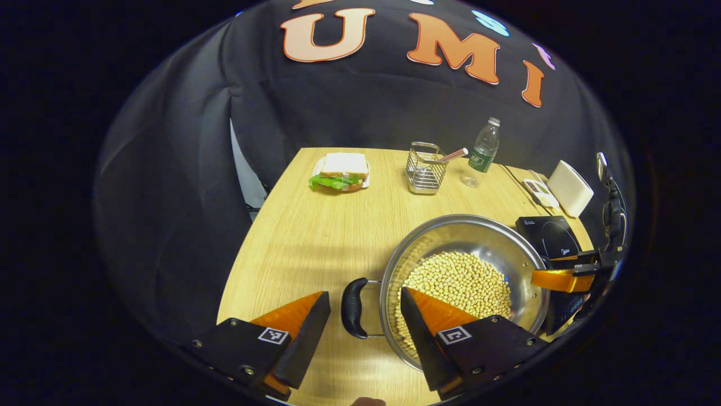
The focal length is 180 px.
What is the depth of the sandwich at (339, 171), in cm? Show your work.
True size ~ 10.5 cm
Endpoints: (320, 171), (368, 171)
Apparent size = 368 - 320 = 48 px
Distance from the camera = focal length * true size / apparent size = 180 * 10.5 / 48 = 39.4 cm
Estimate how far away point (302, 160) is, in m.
0.523
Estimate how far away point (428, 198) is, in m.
0.386
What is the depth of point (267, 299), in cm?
20.7
